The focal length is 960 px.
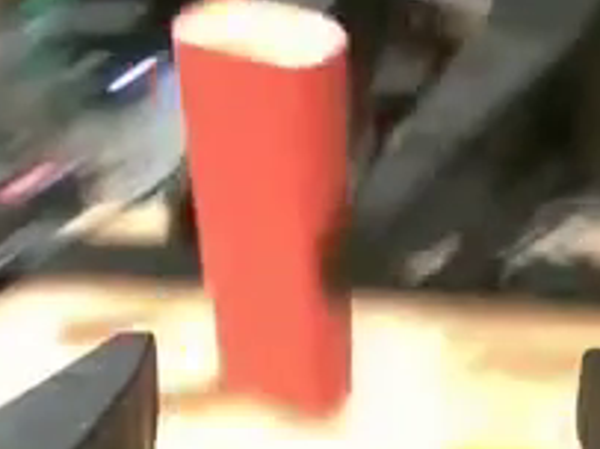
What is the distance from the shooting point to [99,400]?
87 millimetres

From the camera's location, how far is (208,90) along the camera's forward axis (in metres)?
0.133

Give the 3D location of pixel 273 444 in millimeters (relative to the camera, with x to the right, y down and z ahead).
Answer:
(-14, 120, 522)

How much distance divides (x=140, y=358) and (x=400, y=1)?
116mm

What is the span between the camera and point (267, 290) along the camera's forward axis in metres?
0.146

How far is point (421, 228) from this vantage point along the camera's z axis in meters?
0.148

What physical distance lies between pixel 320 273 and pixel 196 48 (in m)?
0.037

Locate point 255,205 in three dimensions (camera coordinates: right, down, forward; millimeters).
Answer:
(-6, -3, 139)

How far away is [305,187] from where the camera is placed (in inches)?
5.36

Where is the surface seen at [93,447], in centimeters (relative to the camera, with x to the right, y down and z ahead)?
(-1.7, 1.8, 7.9)

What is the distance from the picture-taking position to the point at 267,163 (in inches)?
5.31

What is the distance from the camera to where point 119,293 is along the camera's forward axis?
73.6cm

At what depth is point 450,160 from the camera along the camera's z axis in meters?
0.148

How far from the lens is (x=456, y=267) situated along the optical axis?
69.0 cm

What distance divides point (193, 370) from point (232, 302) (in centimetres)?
45.5
